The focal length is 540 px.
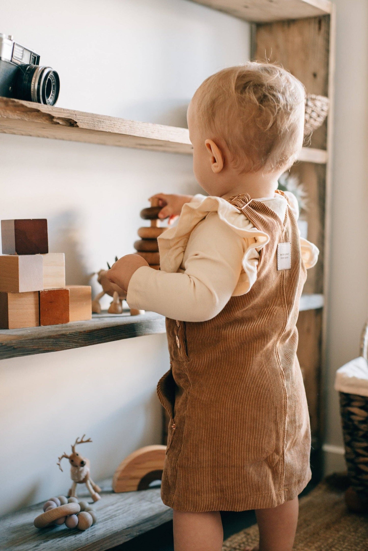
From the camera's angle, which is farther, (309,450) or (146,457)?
(146,457)

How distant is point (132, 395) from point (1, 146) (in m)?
0.75

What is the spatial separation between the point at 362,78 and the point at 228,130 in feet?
3.38

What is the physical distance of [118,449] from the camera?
58.1 inches

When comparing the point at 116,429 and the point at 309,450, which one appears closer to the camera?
the point at 309,450

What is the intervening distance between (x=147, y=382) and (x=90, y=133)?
75 centimetres

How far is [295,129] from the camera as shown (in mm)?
896

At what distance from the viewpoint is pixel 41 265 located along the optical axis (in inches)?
39.8

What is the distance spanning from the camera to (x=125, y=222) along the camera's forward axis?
4.71ft

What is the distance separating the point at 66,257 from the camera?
129cm

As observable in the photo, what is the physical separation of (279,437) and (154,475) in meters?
0.54

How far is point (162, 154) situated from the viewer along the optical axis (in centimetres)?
151

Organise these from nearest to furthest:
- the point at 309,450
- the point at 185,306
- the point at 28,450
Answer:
the point at 185,306 → the point at 309,450 → the point at 28,450

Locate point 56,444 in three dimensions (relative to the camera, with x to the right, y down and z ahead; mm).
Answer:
(-313, 415, 1326)

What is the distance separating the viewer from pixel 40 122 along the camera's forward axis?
917 mm

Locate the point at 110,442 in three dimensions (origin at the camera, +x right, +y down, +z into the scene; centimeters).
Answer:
(-20, 45, 146)

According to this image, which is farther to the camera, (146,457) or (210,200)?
(146,457)

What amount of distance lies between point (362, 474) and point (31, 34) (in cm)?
136

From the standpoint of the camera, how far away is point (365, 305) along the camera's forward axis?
5.70ft

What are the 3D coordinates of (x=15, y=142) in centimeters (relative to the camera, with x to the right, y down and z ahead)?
(-37, -29, 117)

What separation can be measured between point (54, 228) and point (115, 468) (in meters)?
0.68

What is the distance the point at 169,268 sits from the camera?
90 cm

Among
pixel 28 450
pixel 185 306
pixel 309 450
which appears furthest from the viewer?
pixel 28 450
